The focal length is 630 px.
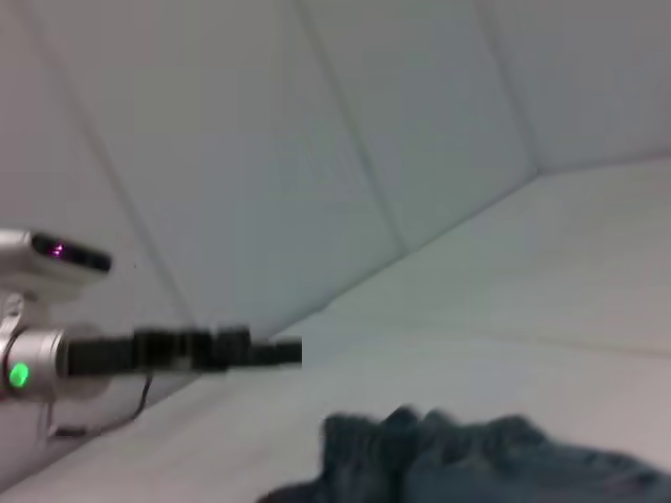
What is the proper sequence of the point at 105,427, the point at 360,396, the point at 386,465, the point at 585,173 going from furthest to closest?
the point at 585,173 > the point at 105,427 > the point at 360,396 > the point at 386,465

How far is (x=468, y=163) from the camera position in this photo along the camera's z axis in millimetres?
1166

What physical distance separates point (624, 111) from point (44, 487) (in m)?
1.03

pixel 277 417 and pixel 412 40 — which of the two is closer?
pixel 277 417

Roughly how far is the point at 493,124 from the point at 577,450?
0.85m

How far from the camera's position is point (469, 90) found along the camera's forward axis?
1.16 m

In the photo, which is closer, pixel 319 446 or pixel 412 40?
pixel 319 446

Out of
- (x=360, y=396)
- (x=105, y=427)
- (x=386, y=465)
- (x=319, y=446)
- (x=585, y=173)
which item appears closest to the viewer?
(x=386, y=465)

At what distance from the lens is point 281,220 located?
3.238ft

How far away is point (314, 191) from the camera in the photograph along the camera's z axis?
3.319ft

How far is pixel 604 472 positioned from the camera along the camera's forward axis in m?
0.41

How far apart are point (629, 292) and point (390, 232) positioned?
0.48 meters

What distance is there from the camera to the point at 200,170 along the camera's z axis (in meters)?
0.92

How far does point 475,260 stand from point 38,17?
0.68m

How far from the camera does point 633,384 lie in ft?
1.67

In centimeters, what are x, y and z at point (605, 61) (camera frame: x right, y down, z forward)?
(43.6, -31.8, 106.0)

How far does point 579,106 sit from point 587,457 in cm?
84.9

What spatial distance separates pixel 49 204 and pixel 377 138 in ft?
1.69

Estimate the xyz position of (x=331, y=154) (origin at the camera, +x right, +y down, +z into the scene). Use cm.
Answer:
(-1.6, -15.9, 102.3)

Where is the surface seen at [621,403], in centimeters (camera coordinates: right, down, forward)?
(21.4, 11.6, 49.1)

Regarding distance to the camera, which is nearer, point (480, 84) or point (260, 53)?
point (260, 53)

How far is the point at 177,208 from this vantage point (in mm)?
908

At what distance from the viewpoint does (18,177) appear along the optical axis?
80.8 cm
